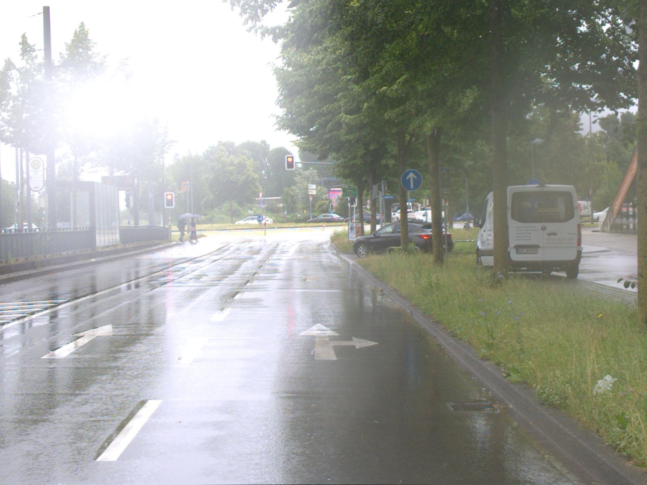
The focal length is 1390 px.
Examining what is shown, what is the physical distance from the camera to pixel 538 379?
1142 centimetres

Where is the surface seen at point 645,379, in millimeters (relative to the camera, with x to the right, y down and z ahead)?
(2268, 956, 9790)

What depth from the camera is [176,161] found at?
72.9 m

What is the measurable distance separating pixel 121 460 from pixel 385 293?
2275cm

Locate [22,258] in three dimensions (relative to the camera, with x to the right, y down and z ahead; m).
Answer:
(-8.24, 0.42, 37.82)

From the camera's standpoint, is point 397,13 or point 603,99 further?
point 603,99

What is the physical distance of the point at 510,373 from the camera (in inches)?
510

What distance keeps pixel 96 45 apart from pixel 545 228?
24.5 meters

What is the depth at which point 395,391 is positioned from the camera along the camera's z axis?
3790 cm

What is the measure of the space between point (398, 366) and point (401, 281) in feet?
22.5

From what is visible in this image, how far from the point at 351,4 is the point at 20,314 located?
25.3 ft

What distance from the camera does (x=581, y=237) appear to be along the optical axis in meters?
33.8

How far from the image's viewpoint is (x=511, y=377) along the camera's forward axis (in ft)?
40.3

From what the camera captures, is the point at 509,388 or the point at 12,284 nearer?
the point at 509,388

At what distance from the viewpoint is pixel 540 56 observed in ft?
69.1

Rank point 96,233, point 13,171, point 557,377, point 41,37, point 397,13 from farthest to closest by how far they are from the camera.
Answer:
1. point 96,233
2. point 41,37
3. point 13,171
4. point 397,13
5. point 557,377

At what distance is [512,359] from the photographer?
13.0 meters

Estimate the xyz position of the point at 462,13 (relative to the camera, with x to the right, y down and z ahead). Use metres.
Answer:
(2.37, -3.87, 23.61)

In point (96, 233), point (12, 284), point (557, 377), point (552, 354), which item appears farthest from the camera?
point (96, 233)

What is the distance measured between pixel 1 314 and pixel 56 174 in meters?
25.6

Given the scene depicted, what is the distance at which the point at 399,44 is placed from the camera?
2313 cm

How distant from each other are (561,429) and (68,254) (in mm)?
36742

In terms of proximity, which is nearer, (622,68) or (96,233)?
(622,68)
